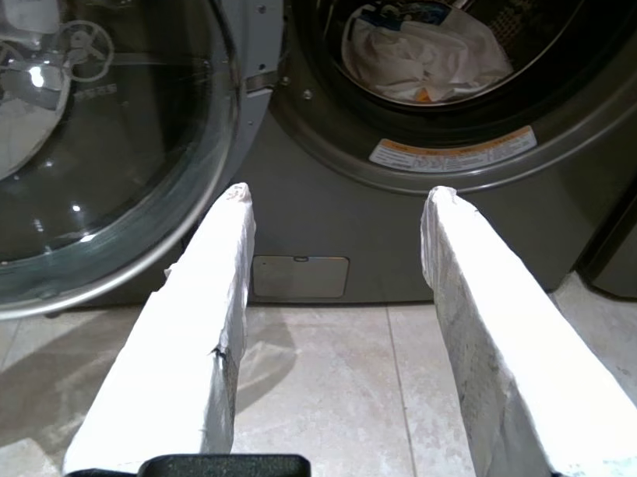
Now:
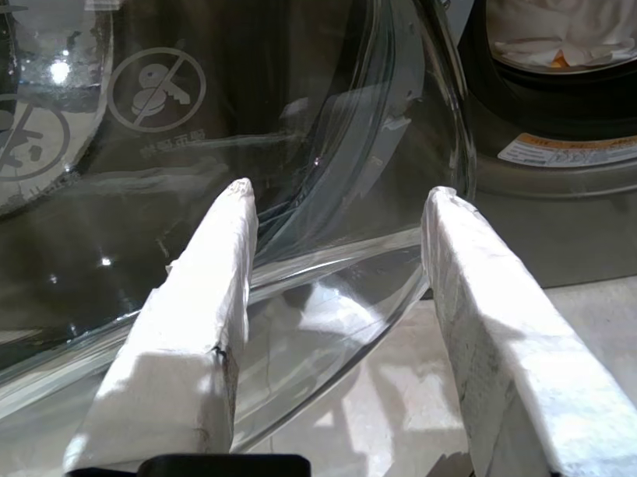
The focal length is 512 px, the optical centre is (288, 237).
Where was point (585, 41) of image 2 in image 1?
[440, 83]
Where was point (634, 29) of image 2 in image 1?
[476, 75]
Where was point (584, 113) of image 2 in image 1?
[436, 130]
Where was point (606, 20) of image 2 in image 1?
[451, 67]
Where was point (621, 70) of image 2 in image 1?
[468, 103]
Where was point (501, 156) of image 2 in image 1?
[372, 158]
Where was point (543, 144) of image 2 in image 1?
[404, 149]
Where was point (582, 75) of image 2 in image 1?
[440, 106]
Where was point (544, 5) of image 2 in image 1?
[408, 57]
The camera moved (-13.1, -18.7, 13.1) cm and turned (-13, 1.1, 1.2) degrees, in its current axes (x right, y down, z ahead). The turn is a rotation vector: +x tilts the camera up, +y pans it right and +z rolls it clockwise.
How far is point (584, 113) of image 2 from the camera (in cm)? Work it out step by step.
Match in image 1: (436, 130)
Lens distortion: small
Without the rotation = (436, 130) rotated by (13, -1.1, -1.2) degrees = (433, -2)
Shift in x = 433 − 584 = -151 px
Pixels from centre = 433 − 288 = 145 px
Depth = (focal length × move right − pixels from centre × move ahead) ÷ shift = (512 × (-13.1) − 145 × 13.1) ÷ (-151) = (-6707.2 − 1899.5) ÷ (-151) = -8606.7 ÷ (-151) = 57.0 cm
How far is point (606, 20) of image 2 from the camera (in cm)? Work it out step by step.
Match in image 1: (451, 67)
Lens distortion: small
Without the rotation = (451, 67) rotated by (13, -1.1, -1.2) degrees = (452, -77)
Shift in x = 452 − 606 = -154 px
Pixels from centre = 452 − 288 = 164 px
Depth = (focal length × move right − pixels from centre × move ahead) ÷ shift = (512 × (-13.1) − 164 × 13.1) ÷ (-154) = (-6707.2 − 2148.4) ÷ (-154) = -8855.6 ÷ (-154) = 57.5 cm
